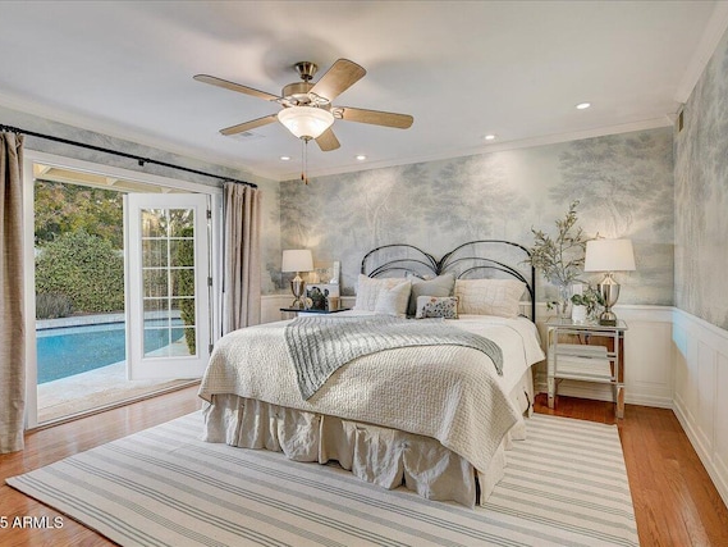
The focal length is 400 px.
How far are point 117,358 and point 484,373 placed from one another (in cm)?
627

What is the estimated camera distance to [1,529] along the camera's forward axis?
199cm

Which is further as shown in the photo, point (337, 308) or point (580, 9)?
point (337, 308)

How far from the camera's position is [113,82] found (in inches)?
112

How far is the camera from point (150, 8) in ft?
6.66

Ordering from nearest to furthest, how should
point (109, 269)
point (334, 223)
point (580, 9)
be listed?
point (580, 9) → point (334, 223) → point (109, 269)

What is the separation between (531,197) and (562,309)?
1150 millimetres

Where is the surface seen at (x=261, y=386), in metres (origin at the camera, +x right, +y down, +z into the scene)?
(-0.67, 0.75, 2.69)

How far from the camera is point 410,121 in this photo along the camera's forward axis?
2519 millimetres

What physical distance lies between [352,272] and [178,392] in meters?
2.35

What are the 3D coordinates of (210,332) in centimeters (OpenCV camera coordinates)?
(-179, 69, 478)

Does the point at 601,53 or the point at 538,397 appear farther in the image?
the point at 538,397

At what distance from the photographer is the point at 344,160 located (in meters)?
4.89

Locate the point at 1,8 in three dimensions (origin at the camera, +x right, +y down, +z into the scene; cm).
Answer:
(-178, -130, 205)

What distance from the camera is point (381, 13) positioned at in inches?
80.3

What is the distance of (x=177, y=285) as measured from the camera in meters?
4.70

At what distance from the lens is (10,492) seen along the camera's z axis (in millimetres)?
2329

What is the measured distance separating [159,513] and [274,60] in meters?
2.61

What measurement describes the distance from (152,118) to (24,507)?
2.89 metres

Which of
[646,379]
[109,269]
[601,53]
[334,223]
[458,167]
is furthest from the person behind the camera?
[109,269]

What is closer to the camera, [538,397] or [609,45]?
[609,45]

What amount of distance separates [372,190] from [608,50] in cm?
295

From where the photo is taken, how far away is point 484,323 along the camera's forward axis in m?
3.18
